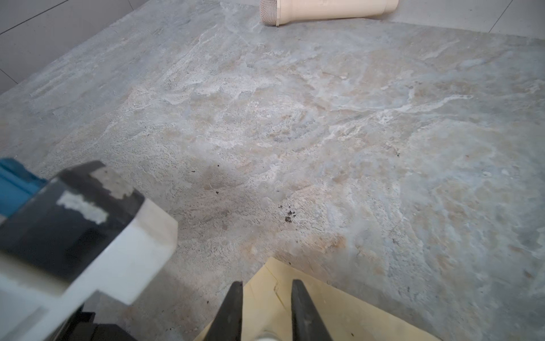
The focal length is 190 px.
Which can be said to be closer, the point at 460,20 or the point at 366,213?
the point at 366,213

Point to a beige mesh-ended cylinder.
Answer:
(327, 11)

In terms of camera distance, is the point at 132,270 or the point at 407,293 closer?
the point at 132,270

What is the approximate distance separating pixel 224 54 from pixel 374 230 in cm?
33.3

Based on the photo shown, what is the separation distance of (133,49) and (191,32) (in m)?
0.112

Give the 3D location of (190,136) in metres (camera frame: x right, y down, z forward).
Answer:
(-0.091, -0.055, 0.238)

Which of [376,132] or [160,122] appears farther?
[160,122]

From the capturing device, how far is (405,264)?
0.151m

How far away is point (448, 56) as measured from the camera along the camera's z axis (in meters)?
0.271

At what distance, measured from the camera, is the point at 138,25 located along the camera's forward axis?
41.1 centimetres

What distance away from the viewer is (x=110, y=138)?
249mm

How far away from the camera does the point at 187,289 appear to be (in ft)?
0.510

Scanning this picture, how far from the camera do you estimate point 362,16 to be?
0.341 metres

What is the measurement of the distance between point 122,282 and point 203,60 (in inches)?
13.44

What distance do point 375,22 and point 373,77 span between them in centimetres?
15.0

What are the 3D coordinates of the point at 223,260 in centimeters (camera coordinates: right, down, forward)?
(-3.4, 6.1, 16.4)

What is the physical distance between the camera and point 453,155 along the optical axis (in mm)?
194

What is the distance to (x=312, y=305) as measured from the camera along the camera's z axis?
0.074 metres
